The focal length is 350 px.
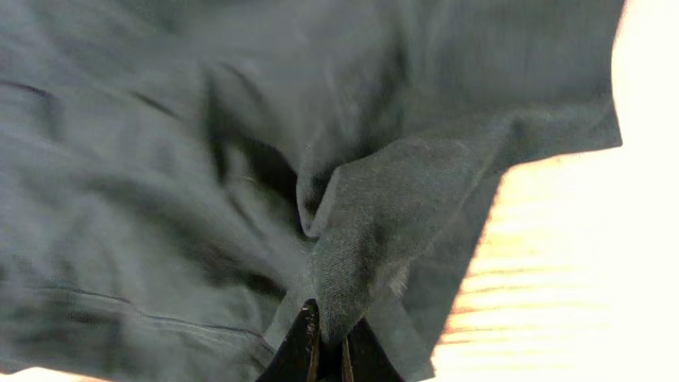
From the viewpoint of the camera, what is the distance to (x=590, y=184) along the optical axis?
0.429 ft

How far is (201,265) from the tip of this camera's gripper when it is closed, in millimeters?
106

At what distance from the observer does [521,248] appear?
14.5 centimetres

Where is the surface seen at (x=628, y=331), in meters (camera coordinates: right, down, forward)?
(0.118, 0.057, 0.138)

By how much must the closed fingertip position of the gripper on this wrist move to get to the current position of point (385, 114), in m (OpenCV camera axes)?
(0.020, -0.066, 0.045)

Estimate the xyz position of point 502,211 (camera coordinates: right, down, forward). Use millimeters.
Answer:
(70, 9, 144)

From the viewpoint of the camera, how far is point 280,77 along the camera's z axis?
15.0 cm

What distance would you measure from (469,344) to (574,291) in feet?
0.17

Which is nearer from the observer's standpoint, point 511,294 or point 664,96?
point 664,96

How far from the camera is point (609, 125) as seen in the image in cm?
12.1

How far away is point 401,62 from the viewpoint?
0.439ft

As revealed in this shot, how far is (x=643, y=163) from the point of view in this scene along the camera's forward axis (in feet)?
0.41

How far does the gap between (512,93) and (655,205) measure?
0.218 ft

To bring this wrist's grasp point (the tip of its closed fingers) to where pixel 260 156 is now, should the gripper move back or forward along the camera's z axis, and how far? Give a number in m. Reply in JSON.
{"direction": "forward", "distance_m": 0.065}

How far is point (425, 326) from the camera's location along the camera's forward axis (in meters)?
0.16

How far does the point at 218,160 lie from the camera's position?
0.16 metres

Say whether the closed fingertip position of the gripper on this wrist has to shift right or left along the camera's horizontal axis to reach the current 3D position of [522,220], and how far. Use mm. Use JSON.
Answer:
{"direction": "right", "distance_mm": 77}

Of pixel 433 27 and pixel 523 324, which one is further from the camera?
pixel 523 324

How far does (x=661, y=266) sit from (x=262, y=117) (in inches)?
6.71

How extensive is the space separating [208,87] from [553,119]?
5.53 inches

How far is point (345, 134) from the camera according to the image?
0.14 m

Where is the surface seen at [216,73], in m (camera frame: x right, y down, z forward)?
(-0.054, -0.052, 0.155)

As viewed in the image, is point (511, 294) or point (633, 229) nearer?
point (633, 229)

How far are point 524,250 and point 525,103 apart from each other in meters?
0.06

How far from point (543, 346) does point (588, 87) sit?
0.11 meters
